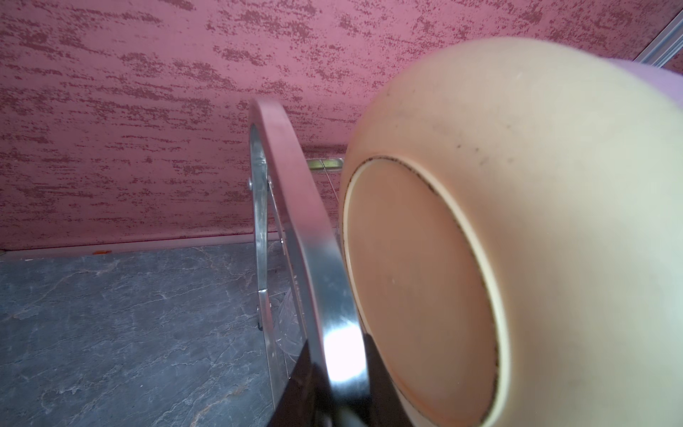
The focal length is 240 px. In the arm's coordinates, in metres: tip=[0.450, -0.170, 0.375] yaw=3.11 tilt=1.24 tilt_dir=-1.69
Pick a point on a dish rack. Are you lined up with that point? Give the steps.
Dish rack: at (295, 206)
Spot straight below the gripper: (336, 350)
Offset right in the image ≈ -0.024 m
Offset up in the image ≈ 0.026 m
Image right, in the arm's axes = (cos(yaw), sin(yaw)) = (cos(3.11), sin(3.11)) = (-1.000, 0.032)
Image up, in the arm's axes = (-sin(yaw), cos(yaw)) = (-0.032, -1.000)
Move = offset right * image right + offset up * image up = -0.024 * (-1.000, 0.032) + 0.026 * (-0.032, -1.000) = (0.023, -0.027) m
Goal = tip + move = (0.450, -0.170) + (0.023, -0.027) = (0.473, -0.197) m
Distance to move = sqrt(0.023^2 + (-0.027)^2) = 0.035 m
Lined up (within 0.02 m)? 0.035 >= 0.02, so no
